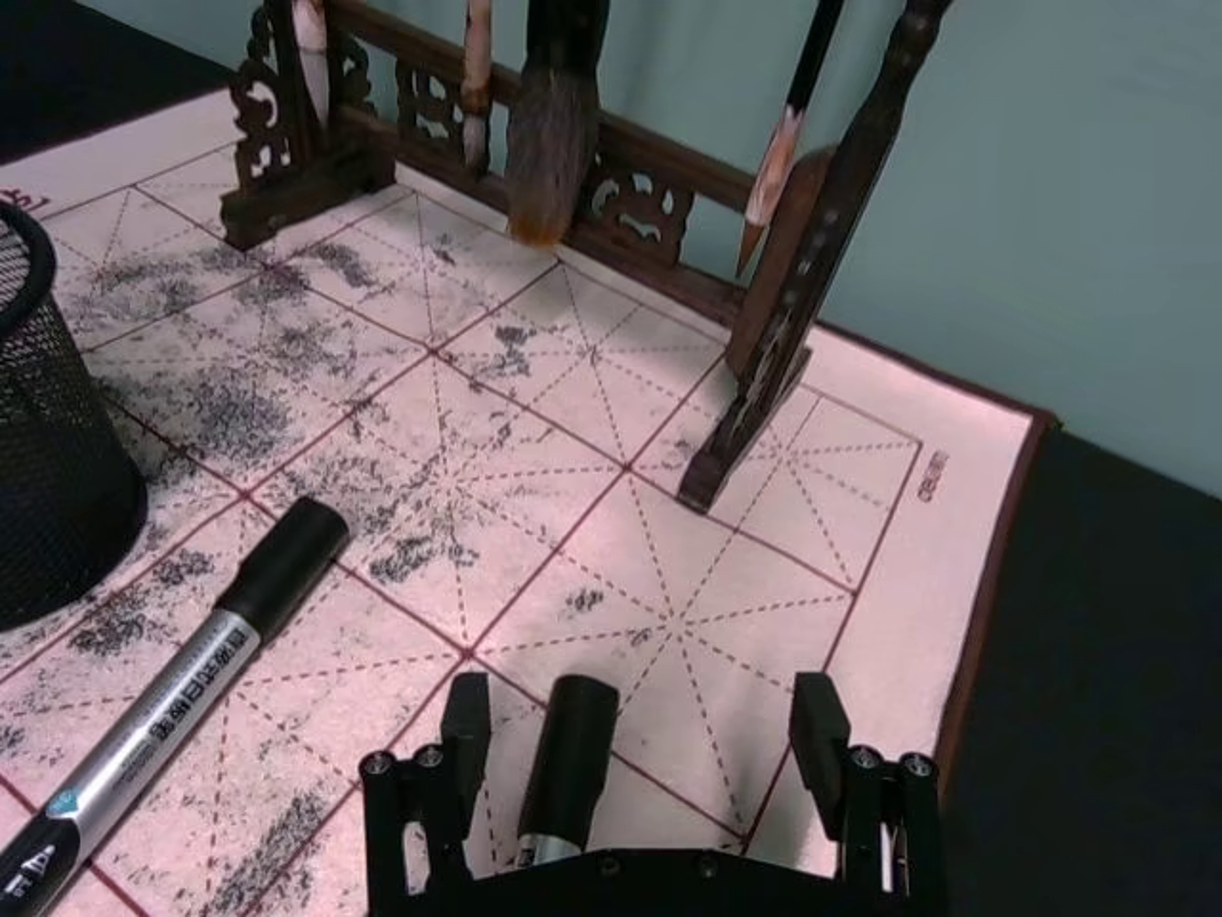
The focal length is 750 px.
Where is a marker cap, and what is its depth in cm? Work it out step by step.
Position in the image: (568, 742)
Edges: (552, 836), (593, 679)
Size in the image = √((593 - 552)² + (836 - 679)²) = 162 px
True size ≈ 4.3 cm
Distance from the camera = focal length × true size / size in the image = 750 × 4.3 / 162 = 19.9 cm
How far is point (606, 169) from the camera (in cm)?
28.3
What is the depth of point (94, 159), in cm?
38.6
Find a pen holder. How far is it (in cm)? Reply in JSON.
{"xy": [48, 459], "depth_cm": 20.3}
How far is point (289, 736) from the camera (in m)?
0.213
